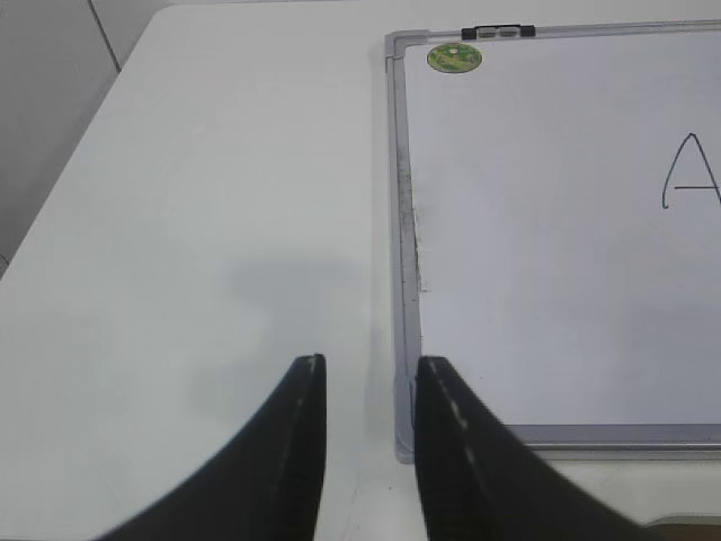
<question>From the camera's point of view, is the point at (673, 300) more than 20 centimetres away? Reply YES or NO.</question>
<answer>YES.</answer>
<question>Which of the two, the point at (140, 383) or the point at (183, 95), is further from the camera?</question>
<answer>The point at (183, 95).</answer>
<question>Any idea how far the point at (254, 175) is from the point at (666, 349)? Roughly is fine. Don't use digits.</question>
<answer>Thirty-three centimetres.</answer>
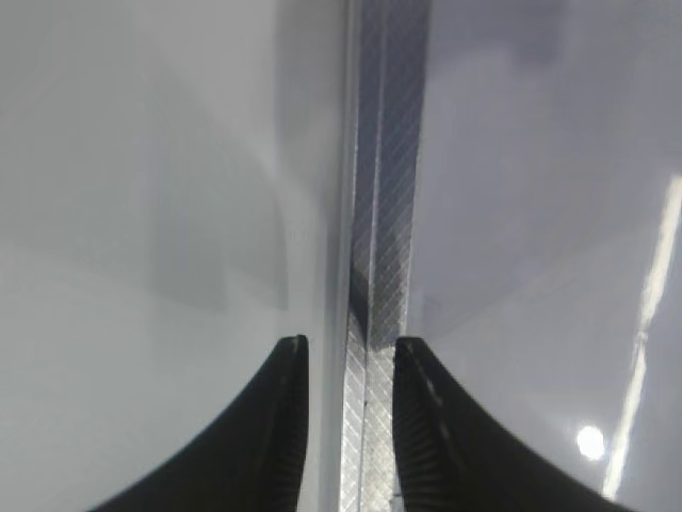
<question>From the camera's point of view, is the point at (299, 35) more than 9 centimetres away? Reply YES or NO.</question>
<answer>YES.</answer>
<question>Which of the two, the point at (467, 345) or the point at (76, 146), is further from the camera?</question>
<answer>The point at (467, 345).</answer>
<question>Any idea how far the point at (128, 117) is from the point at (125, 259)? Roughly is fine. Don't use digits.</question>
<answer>Four centimetres.</answer>
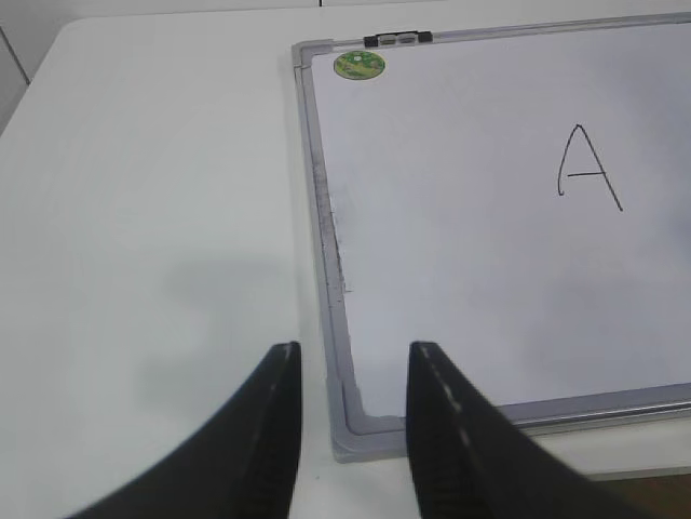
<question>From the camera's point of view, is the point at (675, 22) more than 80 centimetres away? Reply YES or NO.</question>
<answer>NO.</answer>
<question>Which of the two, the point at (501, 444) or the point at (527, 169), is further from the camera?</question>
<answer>The point at (527, 169).</answer>
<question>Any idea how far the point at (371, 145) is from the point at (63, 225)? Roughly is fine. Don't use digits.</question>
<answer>Twenty-seven centimetres.</answer>
